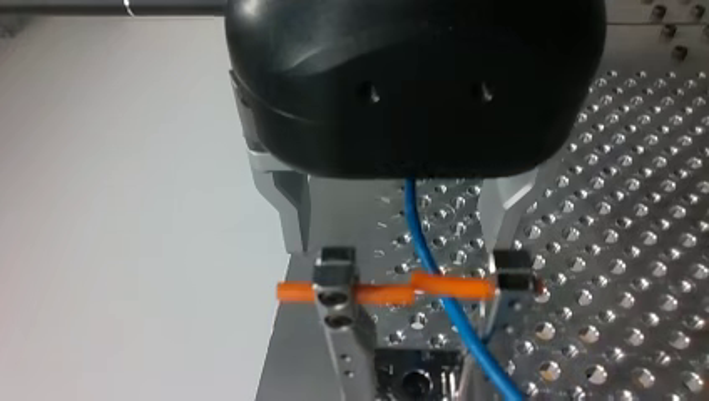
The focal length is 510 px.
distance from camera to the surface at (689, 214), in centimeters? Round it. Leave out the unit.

28

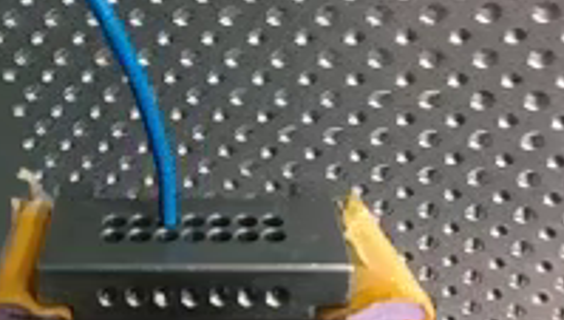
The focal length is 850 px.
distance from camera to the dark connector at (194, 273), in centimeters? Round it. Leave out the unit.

11

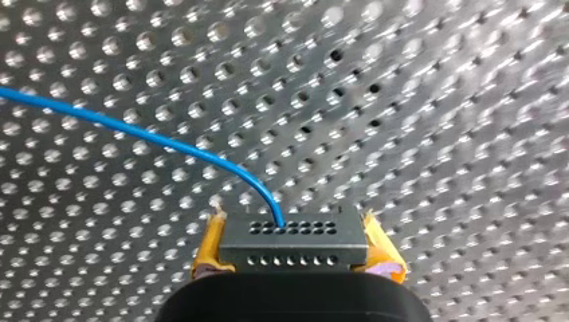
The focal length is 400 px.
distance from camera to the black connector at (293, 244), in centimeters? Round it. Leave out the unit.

11

